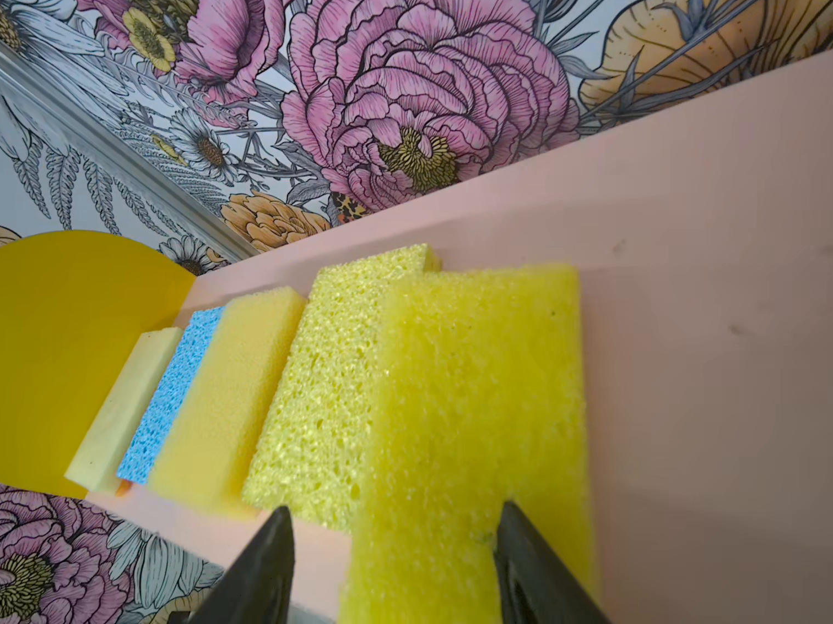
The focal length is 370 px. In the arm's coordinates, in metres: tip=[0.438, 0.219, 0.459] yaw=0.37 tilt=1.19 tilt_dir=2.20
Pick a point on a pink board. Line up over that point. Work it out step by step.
Pink board: pixel (755, 264)
Where the gripper would land: (418, 533)
Gap right in the picture ≈ 0.107 m
Gap up in the picture ≈ 0.062 m
Picture right, in the arm's axes = (cos(yaw), sin(yaw)) = (cos(0.37), sin(0.37)) = (0.932, 0.362)
Picture up, in the arm's axes = (-sin(yaw), cos(yaw)) = (-0.362, 0.932)
Move = gap right · picture right + gap up · picture up = 0.107 · (0.932, 0.362) + 0.062 · (-0.362, 0.932) = (0.077, 0.097) m
New position = tip + move = (0.438, 0.219) + (0.077, 0.097) = (0.515, 0.316) m
Length of the move = √(0.077² + 0.097²) = 0.124 m
Lined up to begin with (within 0.02 m)? 0.124 ≥ 0.02, so no
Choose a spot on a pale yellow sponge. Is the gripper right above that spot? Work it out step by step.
Pale yellow sponge: pixel (314, 437)
Where the gripper would land: (418, 533)
Gap right in the picture ≈ -0.056 m
Gap up in the picture ≈ 0.040 m
Picture right, in the arm's axes = (cos(yaw), sin(yaw)) = (cos(0.37), sin(0.37)) = (0.932, 0.362)
Picture up, in the arm's axes = (-sin(yaw), cos(yaw)) = (-0.362, 0.932)
Move = gap right · picture right + gap up · picture up = -0.056 · (0.932, 0.362) + 0.040 · (-0.362, 0.932) = (-0.067, 0.017) m
New position = tip + move = (0.438, 0.219) + (-0.067, 0.017) = (0.371, 0.236) m
Length of the move = √((-0.067)² + 0.017²) = 0.069 m
Lined up (within 0.02 m)? 0.069 ≥ 0.02, so no
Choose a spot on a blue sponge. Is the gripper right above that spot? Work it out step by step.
Blue sponge: pixel (171, 391)
Where the gripper would land: (418, 533)
Gap right in the picture ≈ -0.202 m
Gap up in the picture ≈ 0.100 m
Picture right, in the arm's axes = (cos(yaw), sin(yaw)) = (cos(0.37), sin(0.37)) = (0.932, 0.362)
Picture up, in the arm's axes = (-sin(yaw), cos(yaw)) = (-0.362, 0.932)
Move = gap right · picture right + gap up · picture up = -0.202 · (0.932, 0.362) + 0.100 · (-0.362, 0.932) = (-0.224, 0.020) m
New position = tip + move = (0.438, 0.219) + (-0.224, 0.020) = (0.214, 0.239) m
Length of the move = √((-0.224)² + 0.020²) = 0.225 m
Lined up (within 0.02 m)? 0.225 ≥ 0.02, so no
